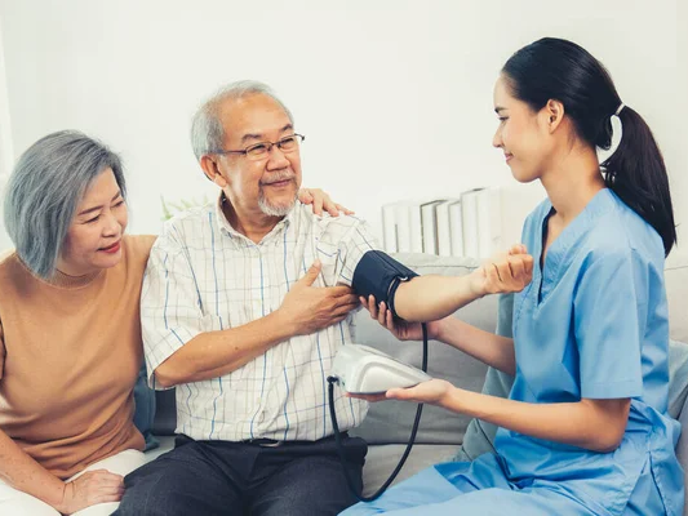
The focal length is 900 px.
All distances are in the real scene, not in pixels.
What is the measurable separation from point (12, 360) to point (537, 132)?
1.10 m

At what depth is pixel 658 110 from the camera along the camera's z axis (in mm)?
3120

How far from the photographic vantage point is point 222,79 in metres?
3.76

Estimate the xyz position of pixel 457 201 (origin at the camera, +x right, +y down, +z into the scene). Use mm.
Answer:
(402, -199, 3180)

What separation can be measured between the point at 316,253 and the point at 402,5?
1.86 metres

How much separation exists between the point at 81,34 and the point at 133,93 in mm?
328

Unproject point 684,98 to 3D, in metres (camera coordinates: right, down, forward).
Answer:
(1.18, -0.55, 3.09)

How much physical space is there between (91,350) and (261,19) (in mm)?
2178

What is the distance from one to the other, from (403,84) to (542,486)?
224cm

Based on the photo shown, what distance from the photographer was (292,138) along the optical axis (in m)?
1.84

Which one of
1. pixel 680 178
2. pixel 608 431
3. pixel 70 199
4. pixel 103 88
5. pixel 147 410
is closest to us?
pixel 608 431

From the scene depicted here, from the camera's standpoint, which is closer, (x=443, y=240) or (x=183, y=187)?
(x=443, y=240)

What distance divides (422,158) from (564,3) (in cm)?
77

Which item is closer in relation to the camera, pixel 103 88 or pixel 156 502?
pixel 156 502

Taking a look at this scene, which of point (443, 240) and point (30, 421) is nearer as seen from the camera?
point (30, 421)

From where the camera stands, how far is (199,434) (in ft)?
6.00

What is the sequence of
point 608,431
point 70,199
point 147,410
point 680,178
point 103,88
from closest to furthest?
point 608,431 → point 70,199 → point 147,410 → point 680,178 → point 103,88

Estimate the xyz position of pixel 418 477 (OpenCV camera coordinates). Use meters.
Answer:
(0.14, 0.40, 1.65)

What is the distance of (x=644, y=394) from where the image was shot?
152 centimetres

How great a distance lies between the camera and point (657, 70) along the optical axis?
311 centimetres

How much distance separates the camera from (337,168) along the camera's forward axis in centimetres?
363

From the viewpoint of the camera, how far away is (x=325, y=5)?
3.58 meters

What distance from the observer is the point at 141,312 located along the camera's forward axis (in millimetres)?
1850
